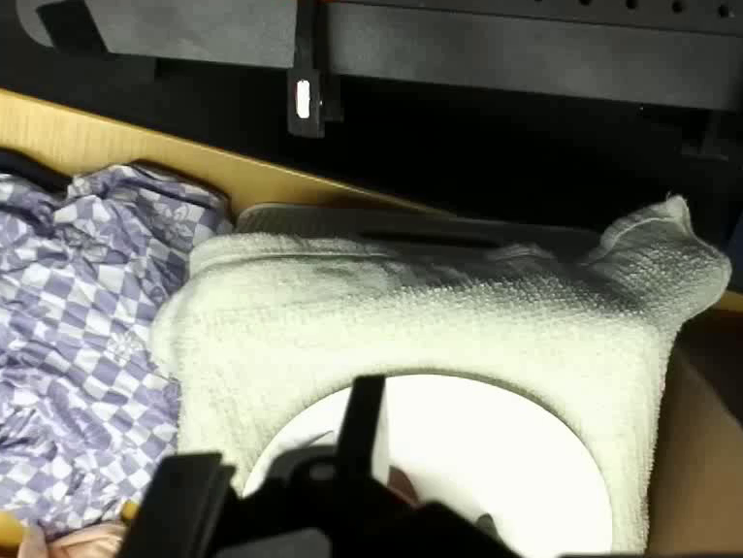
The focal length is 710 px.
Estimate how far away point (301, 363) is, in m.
0.392
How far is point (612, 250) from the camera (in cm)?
42.8
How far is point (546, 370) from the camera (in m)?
0.398
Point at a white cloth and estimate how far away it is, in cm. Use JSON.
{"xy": [299, 313], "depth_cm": 38.1}
